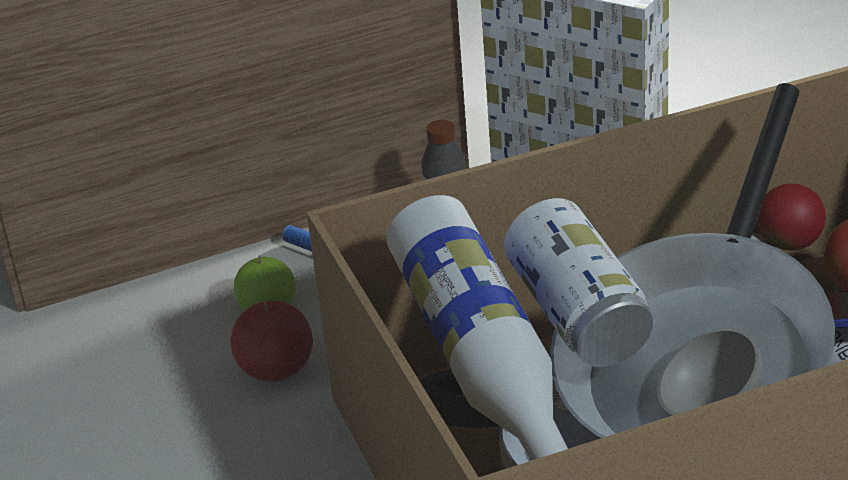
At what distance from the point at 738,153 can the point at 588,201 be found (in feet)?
0.538

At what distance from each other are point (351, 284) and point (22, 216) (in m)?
0.484

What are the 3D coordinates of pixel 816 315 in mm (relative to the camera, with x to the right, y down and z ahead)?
(331, 64, 1415)

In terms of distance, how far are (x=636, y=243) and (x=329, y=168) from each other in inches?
15.06

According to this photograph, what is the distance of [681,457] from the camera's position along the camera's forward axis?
4.160 ft

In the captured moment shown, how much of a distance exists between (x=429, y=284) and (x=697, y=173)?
1.233 ft

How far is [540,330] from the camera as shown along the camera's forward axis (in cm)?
168.5

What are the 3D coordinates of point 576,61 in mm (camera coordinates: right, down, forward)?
(160, -187, 1754)

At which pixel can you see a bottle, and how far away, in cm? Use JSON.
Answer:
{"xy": [477, 320], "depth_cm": 136.3}

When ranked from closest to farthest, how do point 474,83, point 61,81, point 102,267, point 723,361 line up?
point 723,361
point 61,81
point 102,267
point 474,83

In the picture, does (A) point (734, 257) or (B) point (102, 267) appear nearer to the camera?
(A) point (734, 257)

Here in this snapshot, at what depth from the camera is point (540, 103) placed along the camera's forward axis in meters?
1.810

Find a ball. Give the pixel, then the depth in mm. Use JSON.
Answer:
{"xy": [791, 217], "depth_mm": 1631}

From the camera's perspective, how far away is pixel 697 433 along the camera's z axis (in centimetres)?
126.1

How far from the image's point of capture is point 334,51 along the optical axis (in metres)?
1.795

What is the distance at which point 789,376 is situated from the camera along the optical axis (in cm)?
141.3

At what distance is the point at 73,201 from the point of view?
1.758 meters

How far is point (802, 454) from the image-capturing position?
4.320ft

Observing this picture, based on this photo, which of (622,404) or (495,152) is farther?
(495,152)
